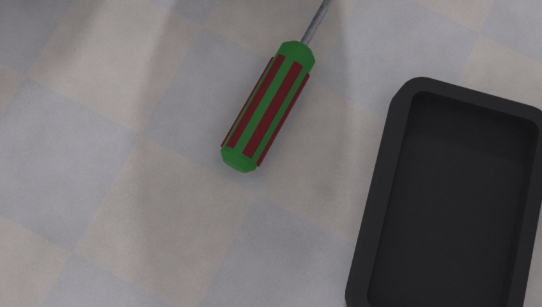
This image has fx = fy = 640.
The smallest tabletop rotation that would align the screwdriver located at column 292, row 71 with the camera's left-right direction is 61 degrees.
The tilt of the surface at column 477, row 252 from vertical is 90 degrees.
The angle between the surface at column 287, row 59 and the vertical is 80 degrees.
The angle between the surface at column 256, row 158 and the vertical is 38 degrees.
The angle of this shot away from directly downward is 12 degrees.
